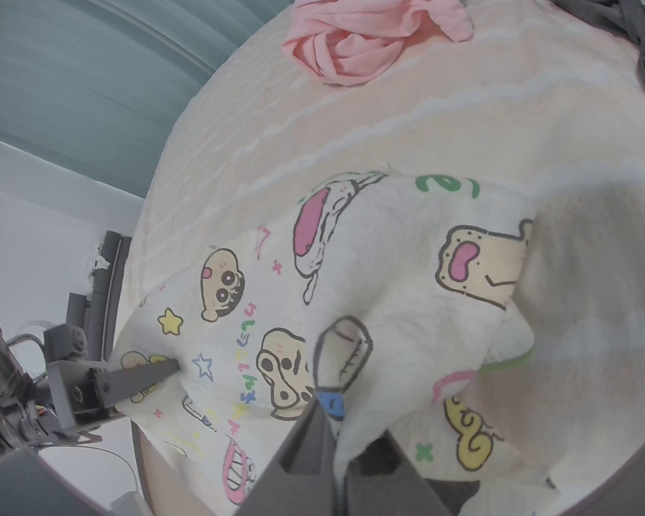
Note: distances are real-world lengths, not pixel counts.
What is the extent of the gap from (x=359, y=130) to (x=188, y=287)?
198mm

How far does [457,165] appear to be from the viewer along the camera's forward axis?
4.45 inches

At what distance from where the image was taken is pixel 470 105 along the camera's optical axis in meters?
0.116

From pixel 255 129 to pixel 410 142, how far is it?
0.240 meters

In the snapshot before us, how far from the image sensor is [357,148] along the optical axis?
16.3cm

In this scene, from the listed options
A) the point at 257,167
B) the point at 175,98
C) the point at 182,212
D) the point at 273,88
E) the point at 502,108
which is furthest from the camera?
the point at 175,98

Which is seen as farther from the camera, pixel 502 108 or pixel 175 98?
pixel 175 98

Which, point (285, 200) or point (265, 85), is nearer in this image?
point (285, 200)

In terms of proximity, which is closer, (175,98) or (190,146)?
(190,146)

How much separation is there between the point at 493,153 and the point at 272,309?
0.165m

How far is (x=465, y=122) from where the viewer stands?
0.115 meters

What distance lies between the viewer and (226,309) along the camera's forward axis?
0.171m

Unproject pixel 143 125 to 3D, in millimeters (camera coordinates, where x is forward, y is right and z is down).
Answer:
(1288, -1330, -996)

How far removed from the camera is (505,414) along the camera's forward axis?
6.8 cm

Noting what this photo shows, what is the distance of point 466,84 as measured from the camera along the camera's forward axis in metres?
0.120

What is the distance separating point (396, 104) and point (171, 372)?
12.12 inches

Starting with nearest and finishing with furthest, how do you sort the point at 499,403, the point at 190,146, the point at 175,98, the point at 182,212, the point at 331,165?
1. the point at 499,403
2. the point at 331,165
3. the point at 182,212
4. the point at 190,146
5. the point at 175,98

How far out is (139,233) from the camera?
0.720m

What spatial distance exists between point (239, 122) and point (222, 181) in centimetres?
13.0

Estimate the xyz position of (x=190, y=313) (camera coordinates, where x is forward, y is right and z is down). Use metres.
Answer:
(0.183, -0.118, 0.048)

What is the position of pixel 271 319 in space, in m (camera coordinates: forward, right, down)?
(0.147, -0.034, 0.041)

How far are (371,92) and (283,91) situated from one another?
170 mm

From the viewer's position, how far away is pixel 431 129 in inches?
5.08
